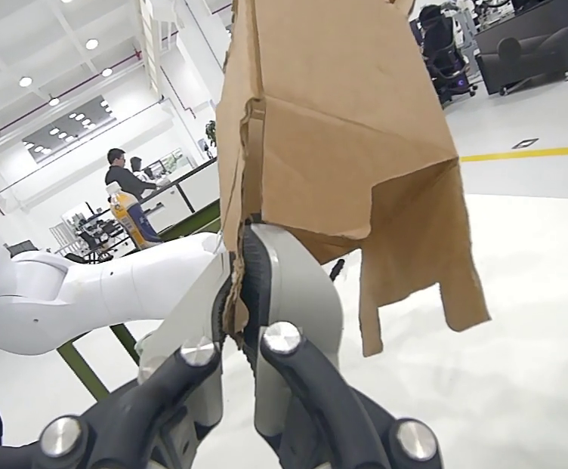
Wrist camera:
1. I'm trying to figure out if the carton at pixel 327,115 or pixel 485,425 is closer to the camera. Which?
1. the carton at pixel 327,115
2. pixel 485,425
1.
